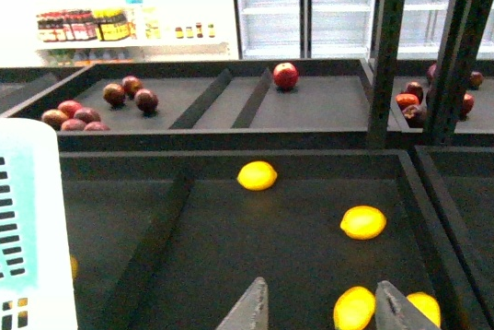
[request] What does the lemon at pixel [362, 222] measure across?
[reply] 8.9 centimeters
